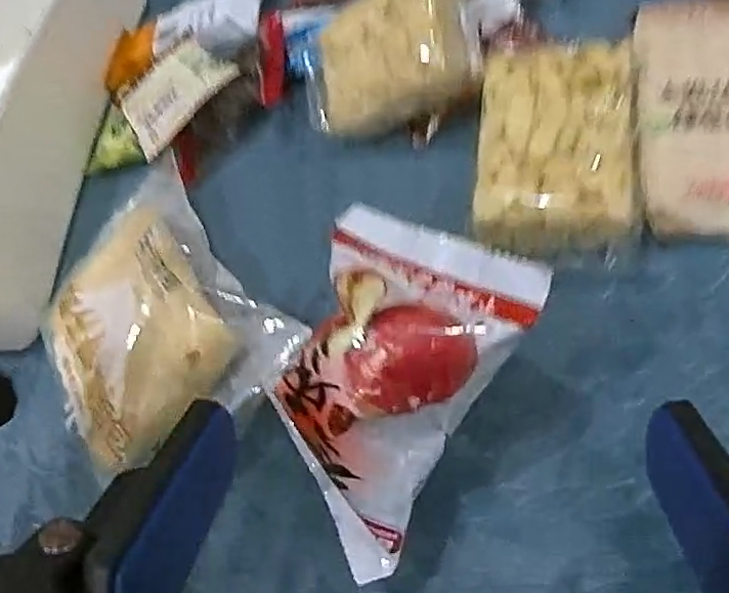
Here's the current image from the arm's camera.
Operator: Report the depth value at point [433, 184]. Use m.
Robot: 0.273 m
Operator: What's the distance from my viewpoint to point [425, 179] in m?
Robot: 0.276 m
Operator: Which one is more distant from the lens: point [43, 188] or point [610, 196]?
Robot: point [43, 188]
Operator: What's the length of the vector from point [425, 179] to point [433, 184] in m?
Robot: 0.005 m
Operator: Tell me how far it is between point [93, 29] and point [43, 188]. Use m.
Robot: 0.125 m
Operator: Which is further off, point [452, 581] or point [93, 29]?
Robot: point [93, 29]
